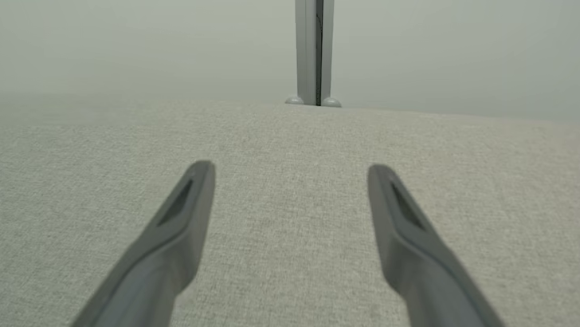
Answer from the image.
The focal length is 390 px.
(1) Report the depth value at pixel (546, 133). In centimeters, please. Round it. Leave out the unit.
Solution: 38
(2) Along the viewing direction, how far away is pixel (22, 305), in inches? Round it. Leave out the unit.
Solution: 9
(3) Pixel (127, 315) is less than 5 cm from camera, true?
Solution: no
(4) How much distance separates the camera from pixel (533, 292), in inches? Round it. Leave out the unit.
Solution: 9
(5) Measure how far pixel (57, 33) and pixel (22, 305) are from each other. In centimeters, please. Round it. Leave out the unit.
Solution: 73
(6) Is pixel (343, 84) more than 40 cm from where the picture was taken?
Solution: yes
